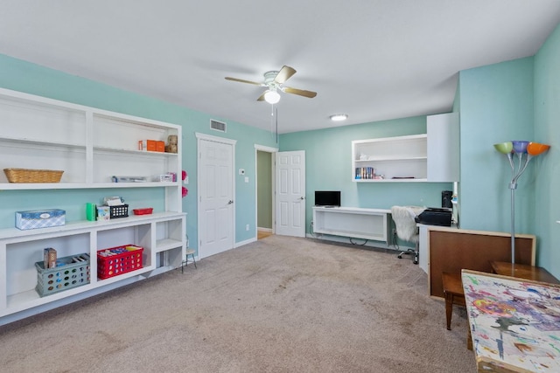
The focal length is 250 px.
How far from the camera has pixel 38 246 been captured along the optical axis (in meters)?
2.58

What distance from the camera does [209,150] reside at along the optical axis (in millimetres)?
4477

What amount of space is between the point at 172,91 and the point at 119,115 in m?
0.73

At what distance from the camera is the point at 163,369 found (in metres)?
1.78

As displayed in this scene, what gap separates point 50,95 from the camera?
266 centimetres

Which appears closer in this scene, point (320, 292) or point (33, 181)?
point (33, 181)

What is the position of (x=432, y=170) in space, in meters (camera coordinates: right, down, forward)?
(1.83, -0.19, 3.06)

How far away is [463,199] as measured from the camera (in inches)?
106

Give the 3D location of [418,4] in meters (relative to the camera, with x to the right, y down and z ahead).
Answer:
(0.93, -1.22, 1.71)

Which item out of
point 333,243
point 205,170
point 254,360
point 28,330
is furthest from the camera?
point 333,243

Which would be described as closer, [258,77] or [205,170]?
[258,77]

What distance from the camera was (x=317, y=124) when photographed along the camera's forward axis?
17.3 feet

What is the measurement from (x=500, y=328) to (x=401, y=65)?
2.40 m

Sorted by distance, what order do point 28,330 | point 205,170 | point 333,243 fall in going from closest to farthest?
1. point 28,330
2. point 205,170
3. point 333,243

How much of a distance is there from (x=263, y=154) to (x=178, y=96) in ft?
11.1

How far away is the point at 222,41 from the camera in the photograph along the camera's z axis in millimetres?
2148

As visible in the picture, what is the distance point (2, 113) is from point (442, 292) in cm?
477

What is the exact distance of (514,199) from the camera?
2.32 m

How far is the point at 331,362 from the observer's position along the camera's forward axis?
1849 mm

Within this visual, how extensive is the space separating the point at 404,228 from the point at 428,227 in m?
1.36

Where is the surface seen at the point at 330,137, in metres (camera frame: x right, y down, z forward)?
(1.11, -1.08, 5.60)

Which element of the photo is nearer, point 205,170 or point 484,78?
point 484,78

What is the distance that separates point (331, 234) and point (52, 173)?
15.1 feet
